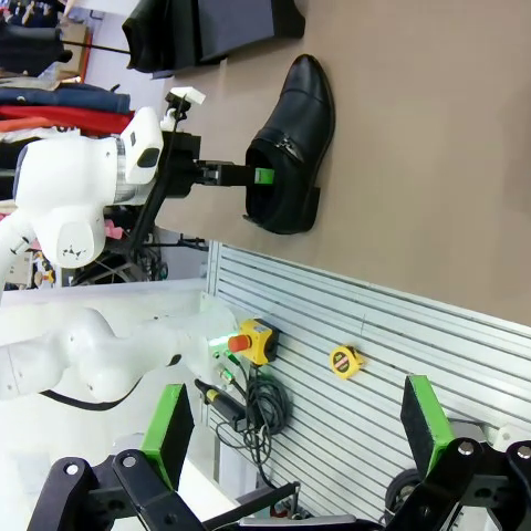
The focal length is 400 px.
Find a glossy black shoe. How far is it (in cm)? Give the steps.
Pixel: (293, 141)
Opposite edges: (256, 136), (325, 151)
Span in pixels = √((325 − 256)² + (151 − 136)²) = 71 px
Physical span ≈ 10.0 cm
Depth = focal length × physical span / span in pixels = 400 × 10.0 / 71 = 56.3 cm
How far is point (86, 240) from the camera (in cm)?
43.6
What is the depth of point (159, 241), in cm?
303.2
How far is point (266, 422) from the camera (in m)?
0.874
